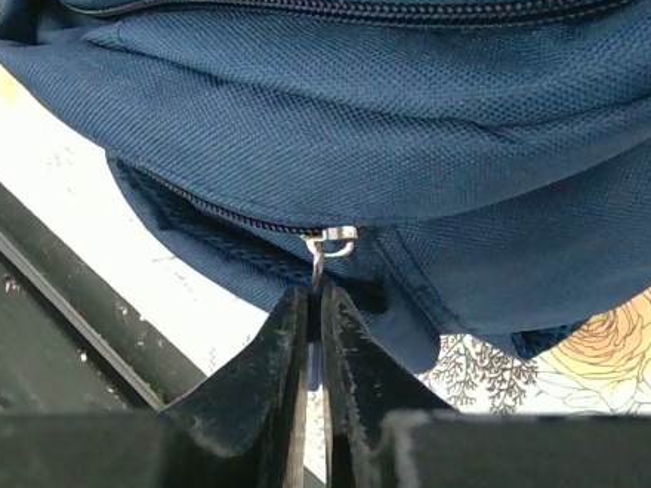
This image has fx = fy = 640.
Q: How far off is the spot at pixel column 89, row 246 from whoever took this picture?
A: 13.2 in
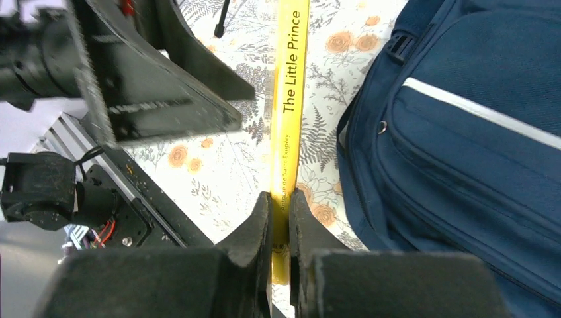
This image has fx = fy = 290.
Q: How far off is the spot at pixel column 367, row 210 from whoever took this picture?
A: 9.9 in
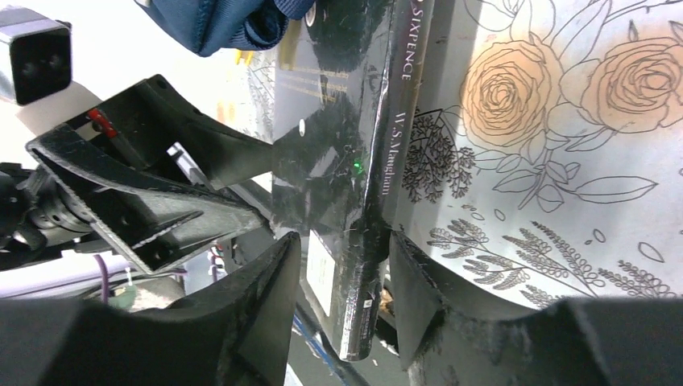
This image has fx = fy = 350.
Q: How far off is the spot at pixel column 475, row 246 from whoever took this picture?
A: 5.9 in
